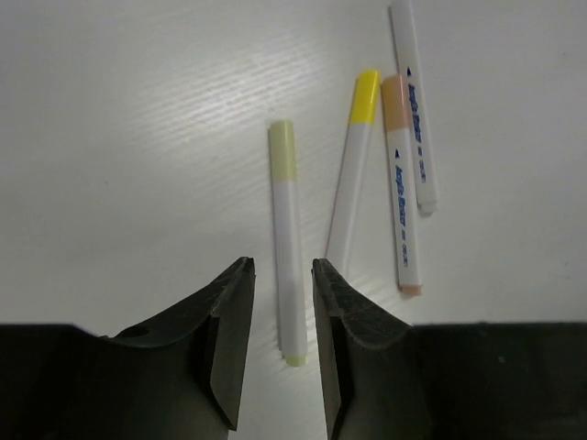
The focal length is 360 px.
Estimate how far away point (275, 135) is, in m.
0.179
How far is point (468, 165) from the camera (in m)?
0.215
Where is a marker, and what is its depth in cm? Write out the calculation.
Pixel: (394, 91)
Edge pixels: (393, 76), (412, 294)
Span in pixels = sqrt((412 - 393)^2 + (294 - 76)^2) = 219 px
Physical span ≈ 12.1 cm
Depth = focal length * physical span / span in pixels = 360 * 12.1 / 219 = 19.9 cm
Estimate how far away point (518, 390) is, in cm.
3.0
